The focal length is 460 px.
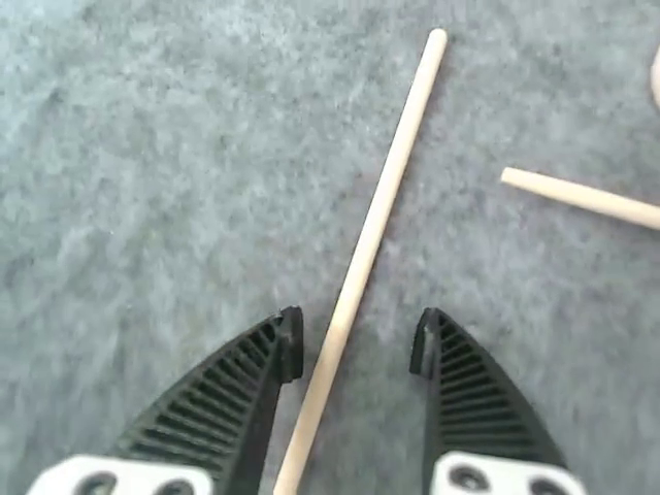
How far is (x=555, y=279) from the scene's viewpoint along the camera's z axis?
124 mm

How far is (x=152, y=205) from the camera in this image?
13.7 centimetres

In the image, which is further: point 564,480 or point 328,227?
point 328,227

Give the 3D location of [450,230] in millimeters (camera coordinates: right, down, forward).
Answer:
(30, -5, 129)

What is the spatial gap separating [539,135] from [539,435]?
0.083 metres

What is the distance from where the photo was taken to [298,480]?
0.396ft

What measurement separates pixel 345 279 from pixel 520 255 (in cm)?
4.8

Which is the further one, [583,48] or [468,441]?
[583,48]

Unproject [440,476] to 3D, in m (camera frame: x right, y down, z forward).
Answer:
(0.016, 0.036, 0.072)

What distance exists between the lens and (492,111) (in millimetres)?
134

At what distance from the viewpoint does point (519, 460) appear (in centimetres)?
8.0

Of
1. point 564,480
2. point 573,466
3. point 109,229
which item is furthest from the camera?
point 109,229

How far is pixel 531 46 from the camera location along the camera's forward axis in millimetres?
136

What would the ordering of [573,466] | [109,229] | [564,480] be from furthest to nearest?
[109,229] > [573,466] > [564,480]

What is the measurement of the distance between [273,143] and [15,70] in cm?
9.0

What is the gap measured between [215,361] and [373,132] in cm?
7.7

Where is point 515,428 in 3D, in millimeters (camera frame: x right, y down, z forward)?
(32, 33, 87)

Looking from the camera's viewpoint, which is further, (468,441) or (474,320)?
(474,320)

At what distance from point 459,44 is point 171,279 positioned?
0.108 metres

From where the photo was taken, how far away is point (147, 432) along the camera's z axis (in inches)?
3.32

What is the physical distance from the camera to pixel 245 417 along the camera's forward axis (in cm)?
8.9

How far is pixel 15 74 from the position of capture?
149mm

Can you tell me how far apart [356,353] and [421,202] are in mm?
45
